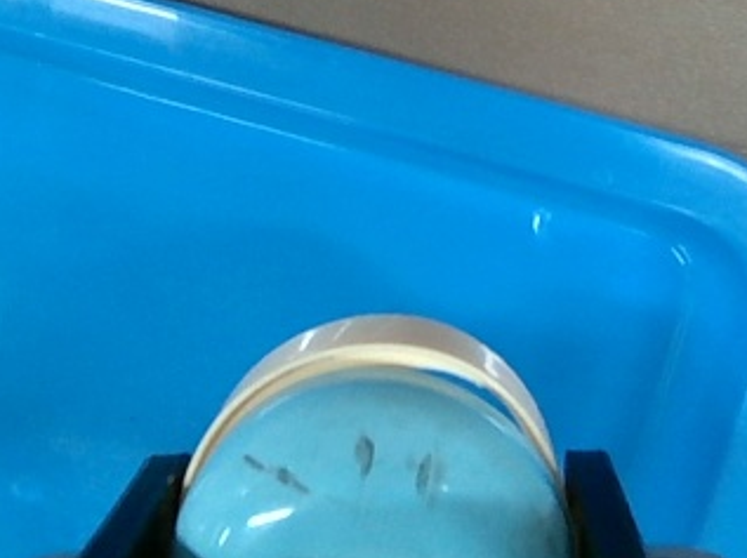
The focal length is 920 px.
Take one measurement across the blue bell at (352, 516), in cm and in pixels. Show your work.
Physical size ≈ 5.5 cm
Endpoints: (177, 516), (566, 516)
Apparent size = 566 - 177 = 389 px
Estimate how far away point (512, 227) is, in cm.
20.4
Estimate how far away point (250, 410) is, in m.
0.134
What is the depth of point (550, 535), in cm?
12.5
